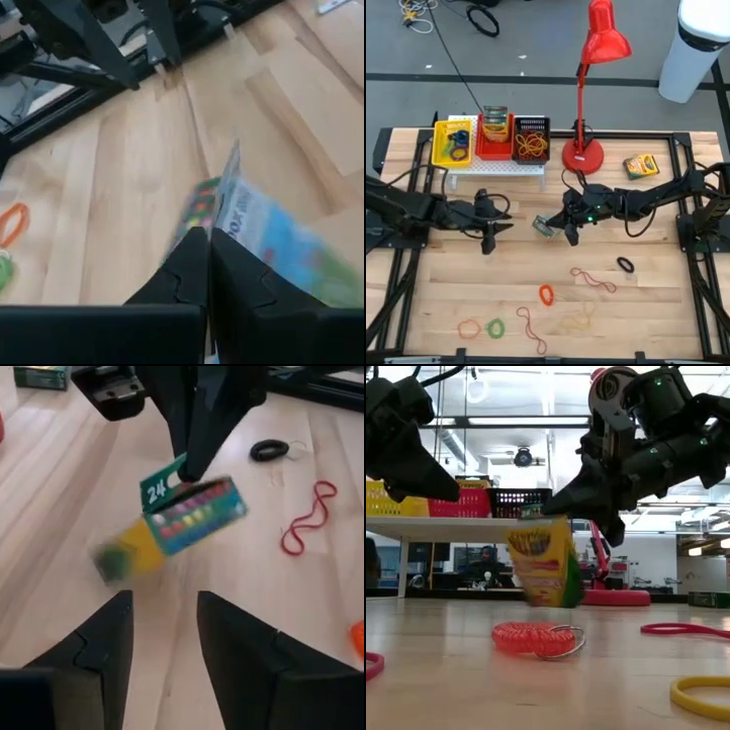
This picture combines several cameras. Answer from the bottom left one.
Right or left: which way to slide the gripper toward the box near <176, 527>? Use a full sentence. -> In the photo, the box near <176, 527> is found to the right of the gripper.
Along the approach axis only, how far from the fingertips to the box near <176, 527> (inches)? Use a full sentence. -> Ignoring sideways offset, the box near <176, 527> is ahead of the fingertips along the gripper's pointing direction by 3.0 inches.
